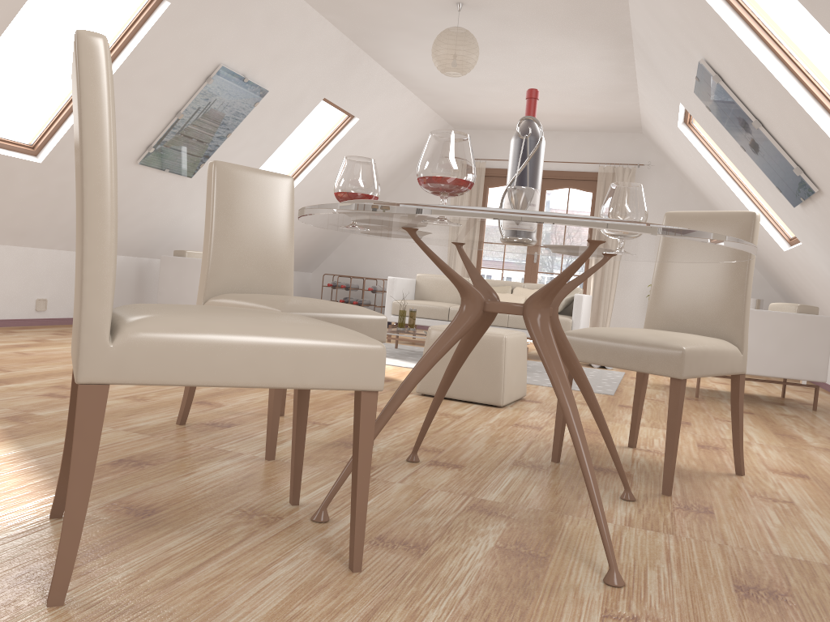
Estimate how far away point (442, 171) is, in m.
1.567
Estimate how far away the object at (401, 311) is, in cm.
607.1
